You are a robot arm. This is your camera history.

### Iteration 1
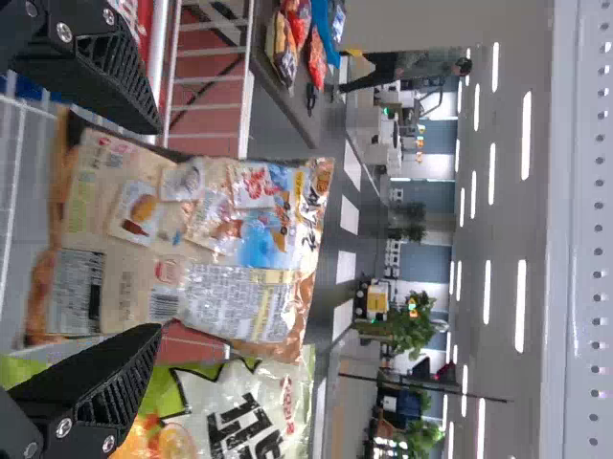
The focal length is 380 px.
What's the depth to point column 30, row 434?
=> approx. 8.2 centimetres
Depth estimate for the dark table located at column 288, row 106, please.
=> approx. 124.5 centimetres
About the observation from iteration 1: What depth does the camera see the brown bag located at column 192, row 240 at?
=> approx. 25.7 centimetres
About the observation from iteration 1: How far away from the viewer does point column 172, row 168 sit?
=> approx. 26.8 centimetres

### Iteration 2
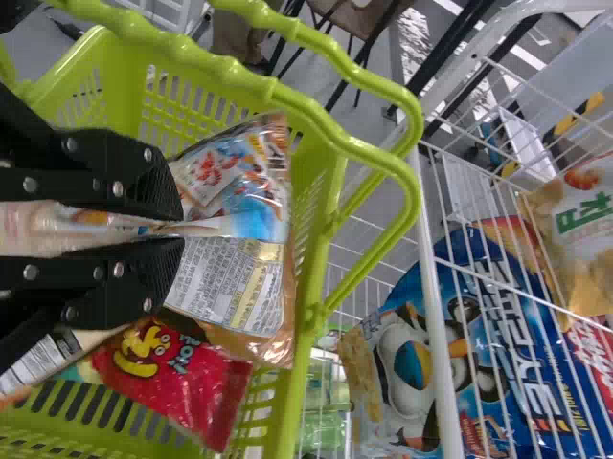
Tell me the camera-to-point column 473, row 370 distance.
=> approx. 38.5 centimetres
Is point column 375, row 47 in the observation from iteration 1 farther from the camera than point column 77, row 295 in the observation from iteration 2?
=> yep
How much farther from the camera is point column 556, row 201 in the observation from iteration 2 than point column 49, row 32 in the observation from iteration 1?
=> 32.7 centimetres
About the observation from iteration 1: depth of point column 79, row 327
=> approx. 24.8 centimetres
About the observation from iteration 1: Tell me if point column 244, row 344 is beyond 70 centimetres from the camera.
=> nope
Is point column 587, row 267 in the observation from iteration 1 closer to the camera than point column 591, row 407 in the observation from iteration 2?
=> yep
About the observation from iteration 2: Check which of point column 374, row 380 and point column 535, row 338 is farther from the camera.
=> point column 374, row 380
